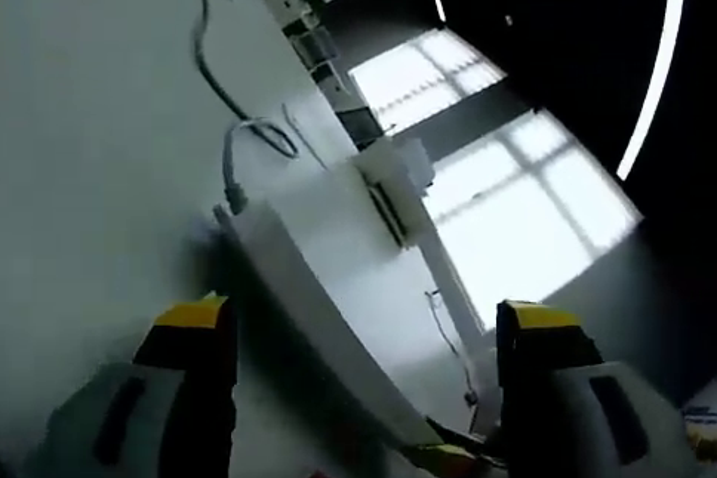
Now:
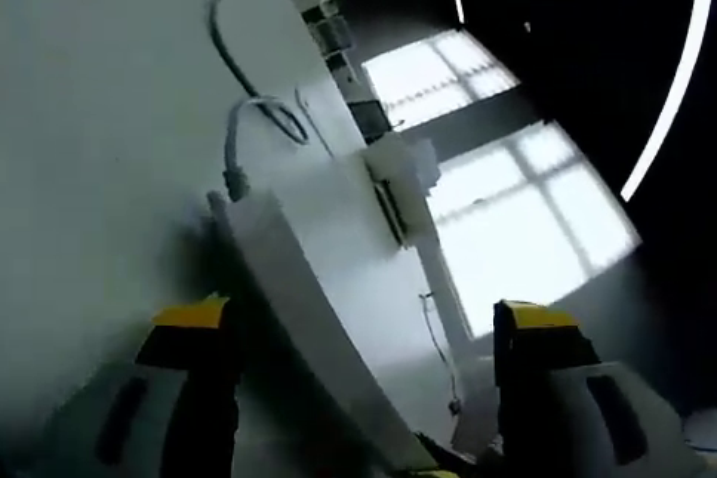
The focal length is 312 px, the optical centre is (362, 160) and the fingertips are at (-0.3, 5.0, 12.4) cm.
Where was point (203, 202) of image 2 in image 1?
[209, 216]
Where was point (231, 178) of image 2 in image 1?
[231, 194]
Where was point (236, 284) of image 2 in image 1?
[242, 288]
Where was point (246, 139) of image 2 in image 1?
[240, 157]
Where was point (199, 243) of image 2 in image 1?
[207, 252]
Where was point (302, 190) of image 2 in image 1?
[298, 200]
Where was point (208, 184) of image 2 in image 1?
[210, 199]
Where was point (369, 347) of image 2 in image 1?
[376, 344]
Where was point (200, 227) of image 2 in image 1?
[209, 238]
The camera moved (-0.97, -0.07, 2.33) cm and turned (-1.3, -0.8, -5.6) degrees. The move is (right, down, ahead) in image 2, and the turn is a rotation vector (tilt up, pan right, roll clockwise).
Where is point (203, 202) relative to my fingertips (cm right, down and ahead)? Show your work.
Match in image 1: (209, 216)
Lens distortion: too large to triangulate
Depth ≈ 15.3 cm
Right of the camera ≈ -8.6 cm
Down from the camera ≈ 2.3 cm
From the fingertips = (right, down, depth) - fingertips = (-8.6, 2.3, 15.3) - (-0.3, 5.0, 12.4) = (-8.3, -2.7, 2.9) cm
Between the fingers? no
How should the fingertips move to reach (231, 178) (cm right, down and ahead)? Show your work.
Match in image 1: (231, 194)
Lens distortion: small
Corrected for the turn = (231, 194) rotated by (1.3, 0.8, 5.6) degrees = (234, 174)
Parallax in y = 174 - 178 = -4 px, too small to triangulate
Depth ≈ 14.1 cm
Right of the camera ≈ -6.3 cm
Down from the camera ≈ 0.9 cm
From the fingertips = (right, down, depth) - fingertips = (-6.3, 0.9, 14.1) - (-0.3, 5.0, 12.4) = (-6.0, -4.1, 1.7) cm
Between the fingers? no
